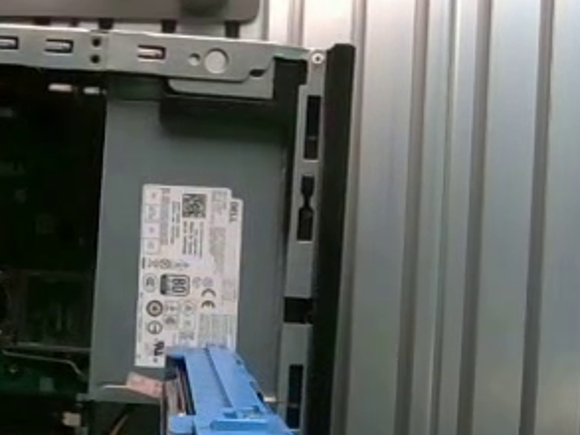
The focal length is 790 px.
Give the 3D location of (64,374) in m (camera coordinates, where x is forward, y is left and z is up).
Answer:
(0.457, 0.136, -0.095)

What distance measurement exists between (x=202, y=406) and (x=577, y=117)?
42.1 centimetres

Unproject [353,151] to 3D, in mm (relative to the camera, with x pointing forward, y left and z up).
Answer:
(507, -38, 41)

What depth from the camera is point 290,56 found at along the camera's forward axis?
0.330 m

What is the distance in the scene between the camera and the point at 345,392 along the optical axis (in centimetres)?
50.1

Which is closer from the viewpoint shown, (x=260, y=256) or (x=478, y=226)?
(x=260, y=256)

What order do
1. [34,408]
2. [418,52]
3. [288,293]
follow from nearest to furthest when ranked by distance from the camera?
[288,293]
[34,408]
[418,52]

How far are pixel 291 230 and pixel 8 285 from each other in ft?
0.691

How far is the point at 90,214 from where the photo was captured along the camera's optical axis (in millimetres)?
460

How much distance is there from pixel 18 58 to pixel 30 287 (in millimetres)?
184

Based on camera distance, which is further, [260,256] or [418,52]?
[418,52]

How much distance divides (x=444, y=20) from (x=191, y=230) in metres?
0.266

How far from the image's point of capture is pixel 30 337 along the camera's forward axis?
1.476ft

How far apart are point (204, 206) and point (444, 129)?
23.1 cm

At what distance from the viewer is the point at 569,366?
0.522 m

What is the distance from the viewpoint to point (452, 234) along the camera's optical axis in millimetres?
514

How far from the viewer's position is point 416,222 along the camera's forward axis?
511 mm

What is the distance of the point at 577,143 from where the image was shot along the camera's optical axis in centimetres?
52.8

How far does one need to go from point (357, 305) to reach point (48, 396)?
20.0 centimetres

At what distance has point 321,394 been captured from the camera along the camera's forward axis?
1.071ft

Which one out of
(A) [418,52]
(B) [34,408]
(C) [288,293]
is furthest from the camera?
(A) [418,52]

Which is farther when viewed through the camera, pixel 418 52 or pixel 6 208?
pixel 418 52

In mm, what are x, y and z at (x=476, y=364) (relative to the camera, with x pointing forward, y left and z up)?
(513, -116, -94)
